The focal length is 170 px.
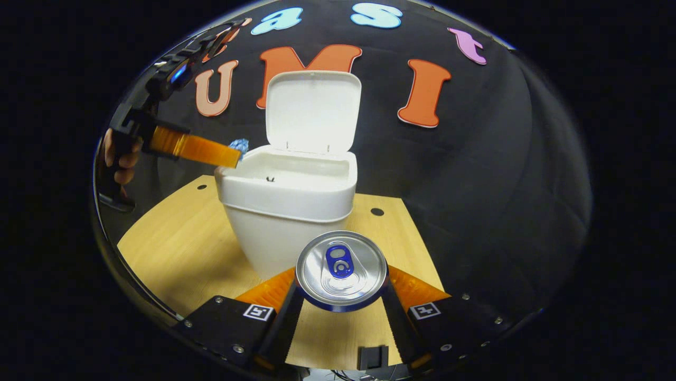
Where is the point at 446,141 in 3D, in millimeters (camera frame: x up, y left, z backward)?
(257, -380, -472)

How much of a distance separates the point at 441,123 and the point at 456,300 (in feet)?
1.940

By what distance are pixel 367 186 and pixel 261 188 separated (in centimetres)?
53.3

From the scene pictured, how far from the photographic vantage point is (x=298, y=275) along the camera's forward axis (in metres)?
0.114

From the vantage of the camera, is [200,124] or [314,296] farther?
[200,124]

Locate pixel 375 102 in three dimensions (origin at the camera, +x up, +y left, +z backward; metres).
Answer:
(0.361, -0.120, -0.434)

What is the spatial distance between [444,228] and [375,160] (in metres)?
0.457

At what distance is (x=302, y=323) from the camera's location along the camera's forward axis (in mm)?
256

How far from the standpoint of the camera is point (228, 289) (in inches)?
10.49

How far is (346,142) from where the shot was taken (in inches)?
12.28

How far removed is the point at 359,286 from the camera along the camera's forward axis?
10.8 cm

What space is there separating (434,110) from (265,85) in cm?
55.8

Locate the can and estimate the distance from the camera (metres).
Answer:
(341, 269), 0.116 metres

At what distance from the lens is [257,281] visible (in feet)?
1.020

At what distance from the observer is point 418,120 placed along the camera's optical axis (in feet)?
1.479

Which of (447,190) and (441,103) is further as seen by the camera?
(447,190)

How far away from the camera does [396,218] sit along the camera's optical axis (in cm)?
57.0

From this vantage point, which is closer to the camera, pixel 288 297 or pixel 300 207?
pixel 288 297
